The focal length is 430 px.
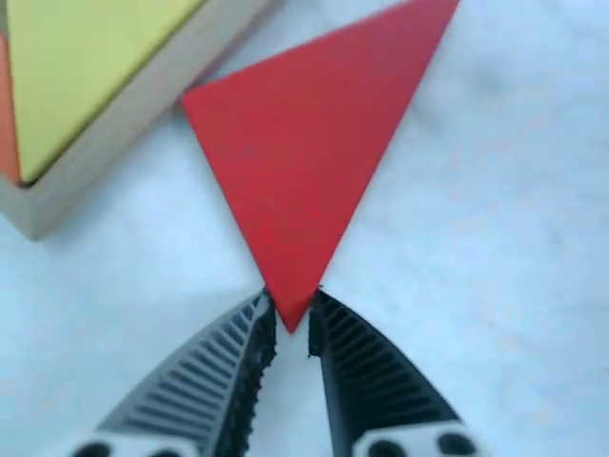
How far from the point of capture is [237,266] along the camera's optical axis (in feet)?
0.411

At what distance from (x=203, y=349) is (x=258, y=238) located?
34mm

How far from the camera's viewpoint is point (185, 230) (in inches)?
4.86

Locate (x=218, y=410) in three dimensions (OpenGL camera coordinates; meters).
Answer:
(-0.017, -0.035, -0.083)

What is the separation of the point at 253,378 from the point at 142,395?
2.5cm

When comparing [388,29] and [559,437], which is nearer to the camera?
[388,29]

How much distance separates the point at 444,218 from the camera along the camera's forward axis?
11.5cm

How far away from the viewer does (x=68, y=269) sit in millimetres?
128

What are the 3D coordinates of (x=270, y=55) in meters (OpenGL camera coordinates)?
(-0.009, 0.045, -0.109)

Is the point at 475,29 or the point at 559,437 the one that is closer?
the point at 475,29

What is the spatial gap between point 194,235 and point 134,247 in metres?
0.018

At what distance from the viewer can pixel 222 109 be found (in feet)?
0.363

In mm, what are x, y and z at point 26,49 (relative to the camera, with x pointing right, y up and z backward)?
(-73, 48, -112)

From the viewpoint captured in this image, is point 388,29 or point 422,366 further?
point 422,366

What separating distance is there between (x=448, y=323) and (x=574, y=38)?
0.257 feet

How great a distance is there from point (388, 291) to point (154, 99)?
0.083 meters

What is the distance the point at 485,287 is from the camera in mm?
120

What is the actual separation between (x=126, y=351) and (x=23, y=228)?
0.155 ft

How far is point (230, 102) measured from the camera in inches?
4.34

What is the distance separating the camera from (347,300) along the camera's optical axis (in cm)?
12.5

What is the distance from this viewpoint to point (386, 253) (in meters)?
0.120
